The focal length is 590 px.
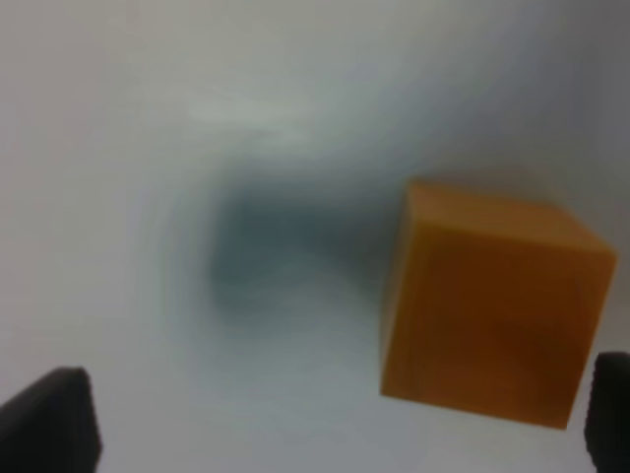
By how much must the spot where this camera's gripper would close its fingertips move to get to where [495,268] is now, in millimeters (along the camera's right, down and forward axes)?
(33, -25, 4)

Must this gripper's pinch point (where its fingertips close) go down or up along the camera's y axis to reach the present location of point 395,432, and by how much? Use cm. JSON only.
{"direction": "down", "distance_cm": 3.0}

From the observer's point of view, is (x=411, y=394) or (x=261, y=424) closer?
(x=411, y=394)

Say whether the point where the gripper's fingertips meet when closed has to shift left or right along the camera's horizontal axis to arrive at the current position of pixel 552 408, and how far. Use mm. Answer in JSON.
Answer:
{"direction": "right", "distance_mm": 47}

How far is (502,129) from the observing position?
0.158 m

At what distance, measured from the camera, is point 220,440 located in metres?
0.196

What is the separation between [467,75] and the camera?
15.8 centimetres

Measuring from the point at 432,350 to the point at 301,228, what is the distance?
6.0cm

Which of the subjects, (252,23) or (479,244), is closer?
(479,244)

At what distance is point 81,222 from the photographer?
181 mm

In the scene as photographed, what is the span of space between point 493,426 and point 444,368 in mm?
69

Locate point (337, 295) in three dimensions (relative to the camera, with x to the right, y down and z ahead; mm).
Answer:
(7, 16, 178)

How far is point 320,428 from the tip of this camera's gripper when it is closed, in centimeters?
7.7

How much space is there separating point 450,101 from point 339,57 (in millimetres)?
32

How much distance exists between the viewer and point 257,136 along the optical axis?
16.9 centimetres

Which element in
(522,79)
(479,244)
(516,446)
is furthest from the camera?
(516,446)

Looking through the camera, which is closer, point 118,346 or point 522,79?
point 522,79

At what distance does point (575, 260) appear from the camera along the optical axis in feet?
0.401

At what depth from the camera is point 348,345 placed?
18.2 cm

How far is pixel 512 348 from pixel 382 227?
0.183 feet

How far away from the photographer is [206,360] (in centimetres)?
18.9

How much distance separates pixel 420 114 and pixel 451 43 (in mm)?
19

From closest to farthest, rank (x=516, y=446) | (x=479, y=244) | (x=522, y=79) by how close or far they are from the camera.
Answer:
(x=479, y=244) < (x=522, y=79) < (x=516, y=446)

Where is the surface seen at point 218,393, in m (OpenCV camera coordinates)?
(-0.031, 0.049, 0.192)

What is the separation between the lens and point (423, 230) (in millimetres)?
124

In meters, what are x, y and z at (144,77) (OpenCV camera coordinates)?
(-0.047, -0.046, 0.168)

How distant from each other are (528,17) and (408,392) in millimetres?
97
